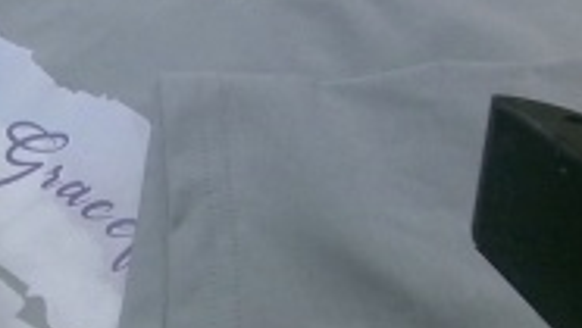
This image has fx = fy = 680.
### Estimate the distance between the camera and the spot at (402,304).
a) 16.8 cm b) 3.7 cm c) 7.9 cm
a

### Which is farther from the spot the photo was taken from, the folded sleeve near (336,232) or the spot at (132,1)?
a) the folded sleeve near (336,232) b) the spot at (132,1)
b

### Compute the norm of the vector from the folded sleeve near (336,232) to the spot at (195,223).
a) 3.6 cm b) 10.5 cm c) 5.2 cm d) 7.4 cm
a

